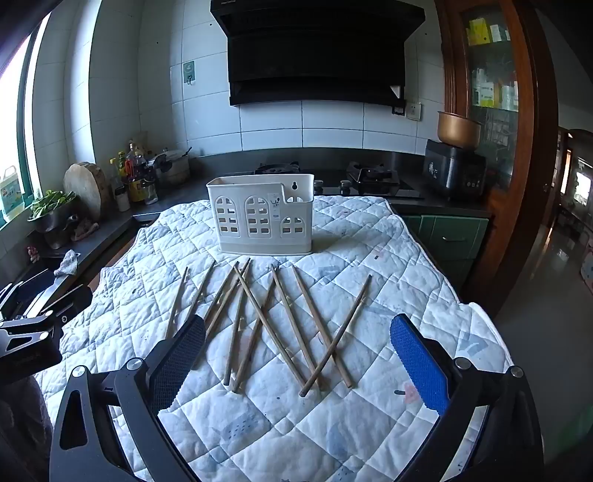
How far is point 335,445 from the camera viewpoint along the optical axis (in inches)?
6.23

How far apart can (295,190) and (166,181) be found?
89.3 centimetres

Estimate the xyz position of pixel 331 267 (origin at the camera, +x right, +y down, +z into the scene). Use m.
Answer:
(0.063, 0.027, 0.401)

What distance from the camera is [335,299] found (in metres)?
0.336

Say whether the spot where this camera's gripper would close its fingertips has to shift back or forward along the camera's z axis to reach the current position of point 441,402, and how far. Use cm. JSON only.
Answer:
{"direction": "back", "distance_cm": 7.6}

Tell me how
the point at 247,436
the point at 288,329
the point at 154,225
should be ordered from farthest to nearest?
the point at 154,225, the point at 288,329, the point at 247,436

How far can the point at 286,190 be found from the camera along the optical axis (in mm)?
430

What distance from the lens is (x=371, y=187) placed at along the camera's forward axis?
2.869ft

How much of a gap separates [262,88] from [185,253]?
3.028ft

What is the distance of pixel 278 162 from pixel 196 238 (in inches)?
31.10

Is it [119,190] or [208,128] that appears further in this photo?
[208,128]

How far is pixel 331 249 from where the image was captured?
452 mm

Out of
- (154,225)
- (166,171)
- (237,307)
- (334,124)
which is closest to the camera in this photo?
(237,307)

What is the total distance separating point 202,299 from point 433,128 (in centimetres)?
141.2

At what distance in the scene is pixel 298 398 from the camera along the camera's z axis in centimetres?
20.7

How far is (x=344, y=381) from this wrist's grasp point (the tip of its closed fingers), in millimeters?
153

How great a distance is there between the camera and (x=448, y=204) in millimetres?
758

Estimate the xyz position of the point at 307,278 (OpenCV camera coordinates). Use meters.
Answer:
(0.020, 0.044, 0.381)

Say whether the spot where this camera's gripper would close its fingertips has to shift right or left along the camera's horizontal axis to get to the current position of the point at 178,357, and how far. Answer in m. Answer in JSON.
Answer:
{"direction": "left", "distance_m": 0.048}

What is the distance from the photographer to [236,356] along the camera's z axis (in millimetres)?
251

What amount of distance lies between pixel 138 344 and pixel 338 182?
0.909m

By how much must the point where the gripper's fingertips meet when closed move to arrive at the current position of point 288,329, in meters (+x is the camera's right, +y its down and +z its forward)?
(-0.011, 0.065, 0.161)

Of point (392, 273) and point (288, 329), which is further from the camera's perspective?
point (392, 273)

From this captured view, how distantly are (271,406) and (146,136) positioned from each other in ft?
4.877

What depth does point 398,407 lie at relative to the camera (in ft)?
0.607

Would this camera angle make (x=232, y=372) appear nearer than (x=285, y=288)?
Yes

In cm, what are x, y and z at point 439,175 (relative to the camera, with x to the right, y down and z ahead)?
(62.4, -33.5, 81.2)
